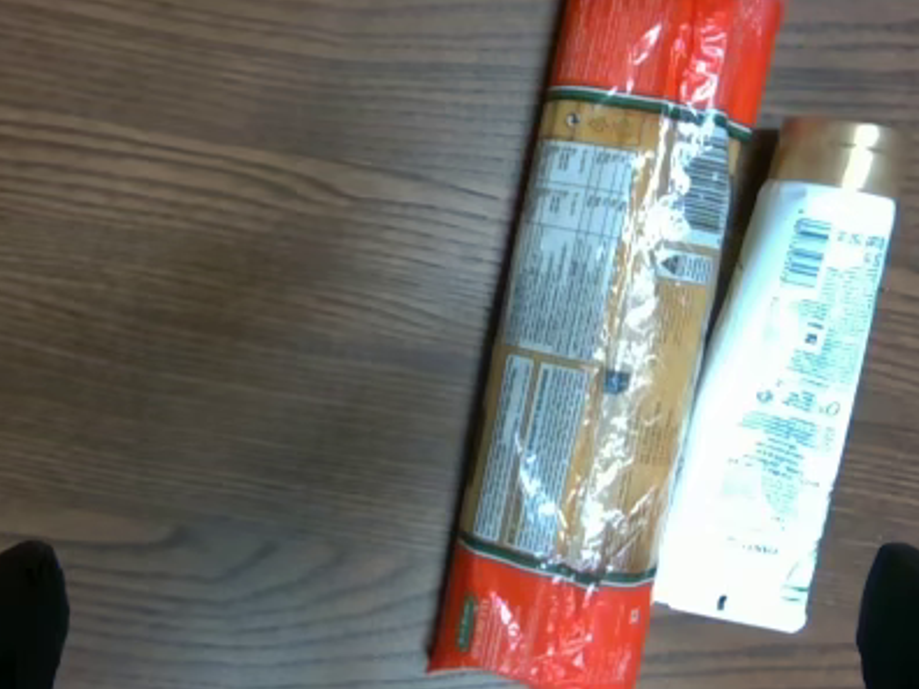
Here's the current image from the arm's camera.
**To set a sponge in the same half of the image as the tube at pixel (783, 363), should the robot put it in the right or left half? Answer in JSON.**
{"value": "right"}

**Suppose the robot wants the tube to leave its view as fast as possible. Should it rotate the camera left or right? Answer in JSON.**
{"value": "left"}

